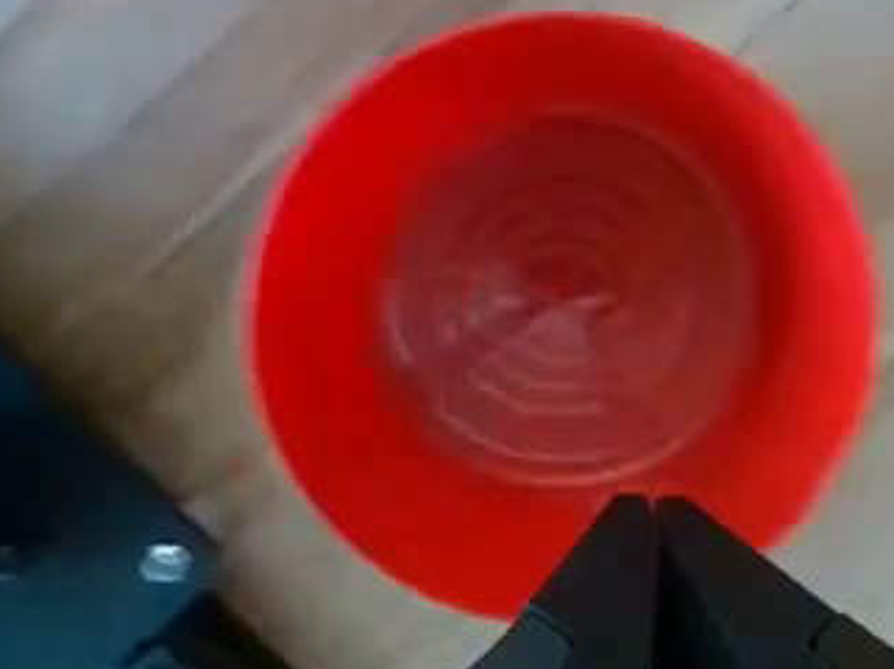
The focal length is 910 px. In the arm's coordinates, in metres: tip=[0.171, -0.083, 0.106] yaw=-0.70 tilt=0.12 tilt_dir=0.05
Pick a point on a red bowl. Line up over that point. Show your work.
Red bowl: at (561, 296)
Spot straight below the gripper: (583, 345)
Offset right in the picture ≈ -0.006 m
Offset up in the picture ≈ 0.012 m
Picture right, in the arm's axes = (cos(yaw), sin(yaw)) = (cos(-0.70), sin(-0.70)) = (0.765, -0.644)
Picture up, in the arm's axes = (-sin(yaw), cos(yaw)) = (0.644, 0.765)
Move = offset right × picture right + offset up × picture up = -0.006 × (0.765, -0.644) + 0.012 × (0.644, 0.765) = (0.003, 0.013) m
Goal = tip + move = (0.171, -0.083) + (0.003, 0.013) = (0.174, -0.070) m
Length of the move = √(0.003² + 0.013²) = 0.013 m
Lined up already (within 0.02 m)? 0.013 < 0.02, so yes
